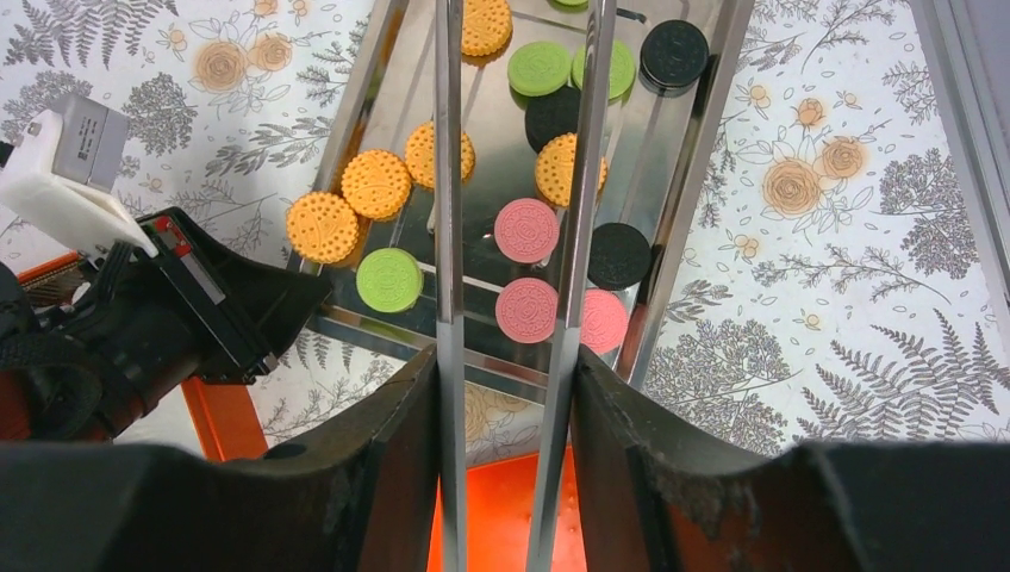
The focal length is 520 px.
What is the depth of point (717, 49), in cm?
36.5
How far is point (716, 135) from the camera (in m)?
0.362
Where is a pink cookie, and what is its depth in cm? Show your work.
Location: (528, 229)
Edges: (527, 198), (527, 262)
Size in the image = 262 - 198 = 64 px
Physical size ≈ 4.5 cm
Distance from the camera = focal length × physical size / size in the image = 520 × 4.5 / 64 = 36.6 cm
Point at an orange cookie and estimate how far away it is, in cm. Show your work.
Location: (320, 215)
Edges: (286, 227), (357, 227)
Size in the image = 357 - 286 = 71 px
Physical size ≈ 5.0 cm
Distance from the camera = focal length × physical size / size in the image = 520 × 5.0 / 71 = 36.6 cm
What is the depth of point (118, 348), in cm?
22.6
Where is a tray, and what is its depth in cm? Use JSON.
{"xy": [661, 124], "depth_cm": 36.6}
